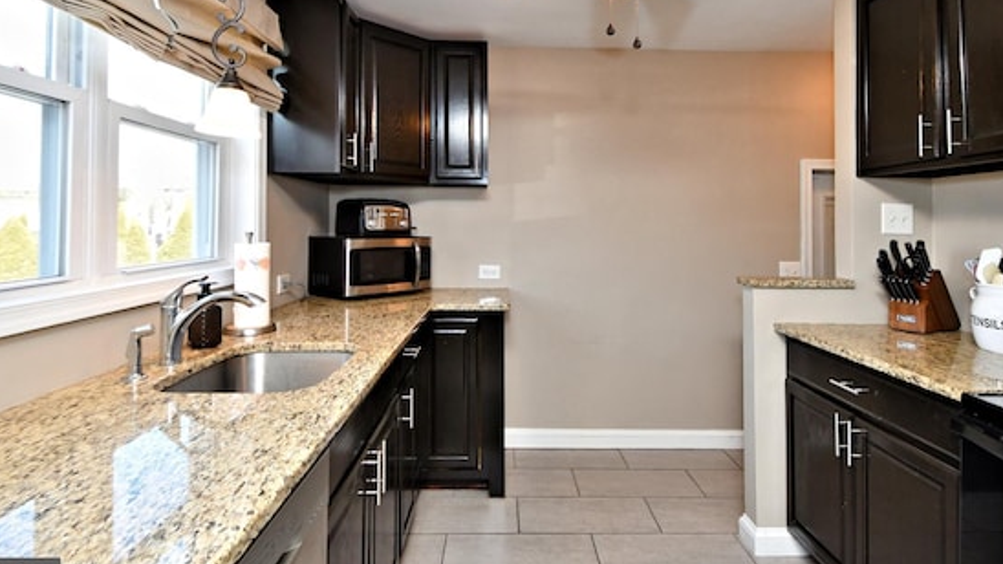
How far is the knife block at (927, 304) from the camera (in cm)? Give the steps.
Opposite edges: (887, 319), (959, 319)
Real size ≈ 27.3 cm
Size in pixels = 959 - 887 = 72 px
Focal length ≈ 550 px
Depth = focal length * real size / size in pixels = 550 * 27.3 / 72 = 208.5 cm
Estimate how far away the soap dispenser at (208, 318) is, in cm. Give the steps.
Opposite edges: (205, 282), (205, 349)
Real size ≈ 21.2 cm
Size in pixels = 349 - 282 = 67 px
Depth = focal length * real size / size in pixels = 550 * 21.2 / 67 = 174.0 cm
